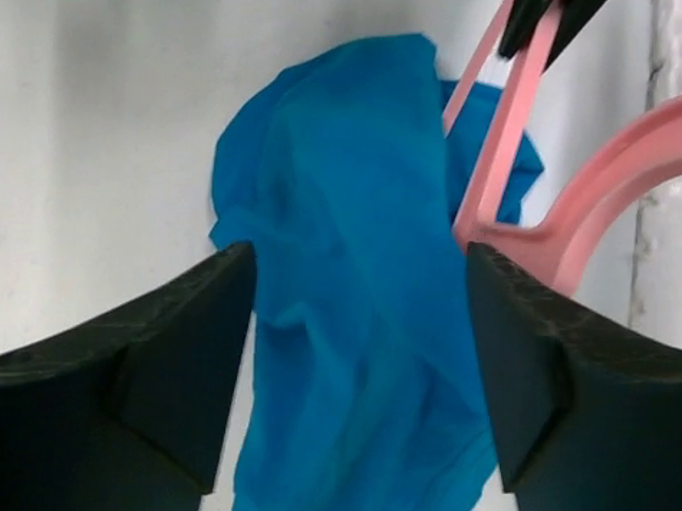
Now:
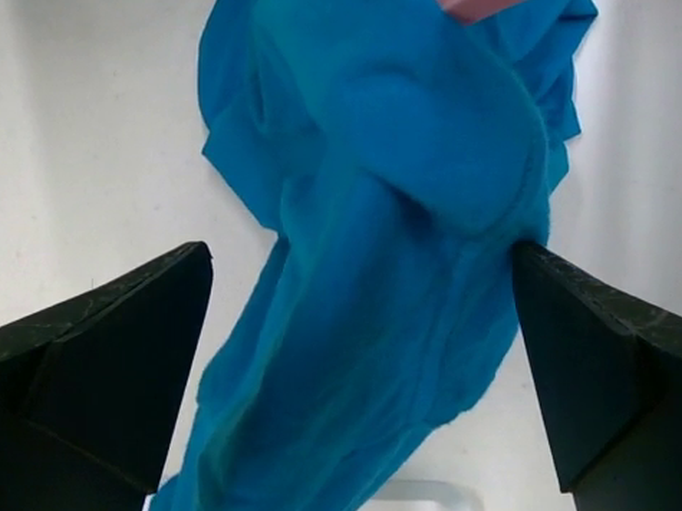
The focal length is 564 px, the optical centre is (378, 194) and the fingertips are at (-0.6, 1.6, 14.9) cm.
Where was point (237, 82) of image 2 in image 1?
[249, 183]
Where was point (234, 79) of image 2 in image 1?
[246, 180]
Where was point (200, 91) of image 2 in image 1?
[213, 182]
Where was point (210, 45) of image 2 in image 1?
[228, 145]
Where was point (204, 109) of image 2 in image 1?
[216, 199]
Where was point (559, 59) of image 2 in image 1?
[511, 201]
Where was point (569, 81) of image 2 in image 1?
[516, 218]
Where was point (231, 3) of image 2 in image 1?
[252, 115]
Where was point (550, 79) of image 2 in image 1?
[502, 218]
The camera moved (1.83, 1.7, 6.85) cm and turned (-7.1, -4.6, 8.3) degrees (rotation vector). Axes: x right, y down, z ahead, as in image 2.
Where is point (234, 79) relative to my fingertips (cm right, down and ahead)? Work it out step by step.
Match in image 1: (246, 180)
Lens distortion: small
Corrected for the turn = (246, 180) rotated by (7.1, 4.6, -8.3) degrees = (286, 126)
Shift in x = 286 - 234 = 52 px
Pixels from centre = 286 - 378 = -92 px
Depth = (focal length × move right - pixels from centre × move ahead) / shift = (564 × 1.83 - (-92) × 6.85) / 52 = (1032.12 - (-630.2)) / 52 = 1662.32 / 52 = 32.0 cm
Right of the camera = (x - centre x) × depth / focal length = (234 - 378) × 32.0 / 564 = -8.2 cm
Down from the camera = (y - centre y) × depth / focal length = (79 - 194) × 32.0 / 564 = -6.5 cm
Offset = (right, down, depth) - fingertips = (-8.2, -6.5, 32.0) - (-0.6, 1.6, 14.9) = (-7.6, -8.1, 17.1) cm
Would the fingertips close on that exact spot? no
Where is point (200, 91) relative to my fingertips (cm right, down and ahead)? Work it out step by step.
Match in image 1: (213, 182)
Lens distortion: small
Corrected for the turn = (213, 182) rotated by (7.1, 4.6, -8.3) degrees = (255, 133)
Shift in x = 255 - 200 = 55 px
Pixels from centre = 255 - 378 = -123 px
Depth = (focal length × move right - pixels from centre × move ahead) / shift = (564 × 1.83 - (-123) × 6.85) / 55 = (1032.12 - (-842.55)) / 55 = 1874.67 / 55 = 34.1 cm
Right of the camera = (x - centre x) × depth / focal length = (200 - 378) × 34.1 / 564 = -10.8 cm
Down from the camera = (y - centre y) × depth / focal length = (91 - 194) × 34.1 / 564 = -6.2 cm
Offset = (right, down, depth) - fingertips = (-10.8, -6.2, 34.1) - (-0.6, 1.6, 14.9) = (-10.2, -7.8, 19.2) cm
Would the fingertips close on that exact spot? no
